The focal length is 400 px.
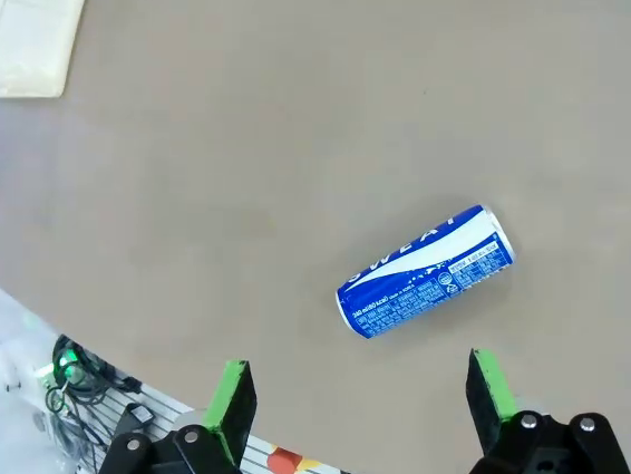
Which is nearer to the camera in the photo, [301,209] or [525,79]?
[525,79]

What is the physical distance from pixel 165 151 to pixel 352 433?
1.079 ft

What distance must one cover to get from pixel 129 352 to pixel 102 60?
357mm

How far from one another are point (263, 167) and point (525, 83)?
0.225 m

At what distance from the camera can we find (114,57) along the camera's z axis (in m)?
0.405

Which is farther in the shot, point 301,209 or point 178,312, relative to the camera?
point 178,312

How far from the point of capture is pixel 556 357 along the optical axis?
27.0 cm

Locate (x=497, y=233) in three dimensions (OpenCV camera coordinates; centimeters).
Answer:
(11.8, -0.2, 24.4)

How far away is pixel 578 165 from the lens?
250 millimetres

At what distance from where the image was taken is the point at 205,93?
35.9 cm

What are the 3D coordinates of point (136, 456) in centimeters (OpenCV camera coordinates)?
(-4.3, 5.2, 8.1)

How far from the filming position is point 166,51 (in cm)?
37.4

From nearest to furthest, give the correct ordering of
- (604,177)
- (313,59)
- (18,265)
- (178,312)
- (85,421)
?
(604,177) → (313,59) → (178,312) → (18,265) → (85,421)

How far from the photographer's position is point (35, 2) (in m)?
0.356

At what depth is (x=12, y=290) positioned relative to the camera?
561 mm

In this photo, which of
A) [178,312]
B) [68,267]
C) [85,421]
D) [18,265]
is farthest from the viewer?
[85,421]

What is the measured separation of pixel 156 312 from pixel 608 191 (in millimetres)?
442

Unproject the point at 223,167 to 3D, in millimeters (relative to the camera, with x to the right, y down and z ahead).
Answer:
(-84, -63, 360)

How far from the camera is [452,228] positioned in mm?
259

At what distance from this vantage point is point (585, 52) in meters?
0.233

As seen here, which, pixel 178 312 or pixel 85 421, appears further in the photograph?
pixel 85 421

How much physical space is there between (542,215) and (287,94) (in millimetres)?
227

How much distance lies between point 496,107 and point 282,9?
202mm
